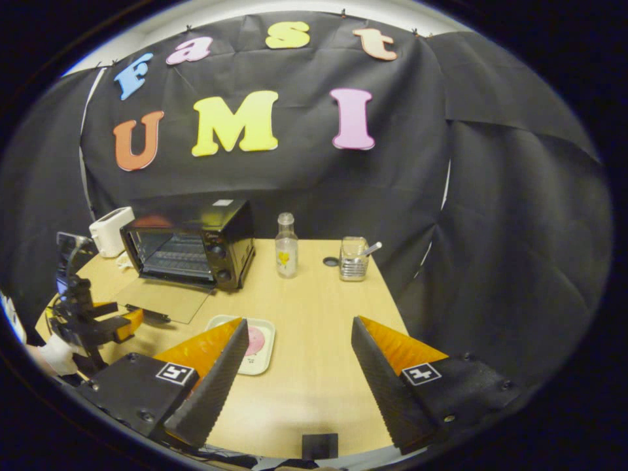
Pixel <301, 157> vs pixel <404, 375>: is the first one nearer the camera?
nope
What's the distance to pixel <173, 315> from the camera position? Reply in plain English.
From the lens, pixel <173, 315> is about 37.0 centimeters away.
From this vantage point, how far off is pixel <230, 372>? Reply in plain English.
Relative to the camera, pixel <230, 372> sits at a depth of 8.5 centimeters.
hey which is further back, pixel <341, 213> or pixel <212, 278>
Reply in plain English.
Comparing how far pixel <341, 213> and pixel <212, 278> are from the camera, the farther is pixel <341, 213>.
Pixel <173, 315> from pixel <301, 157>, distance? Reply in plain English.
Taking depth into account, pixel <173, 315> and pixel <301, 157> are 72.4 centimeters apart.
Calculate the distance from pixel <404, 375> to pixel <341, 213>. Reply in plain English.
The distance from pixel <404, 375> to pixel <341, 213> is 81.2 centimeters.
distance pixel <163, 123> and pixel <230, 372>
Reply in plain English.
A string stretched from pixel <163, 123> to pixel <230, 372> would measure 99.2 centimeters.
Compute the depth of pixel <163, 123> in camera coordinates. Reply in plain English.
From the look of it, pixel <163, 123> is 58.5 centimeters from the camera.
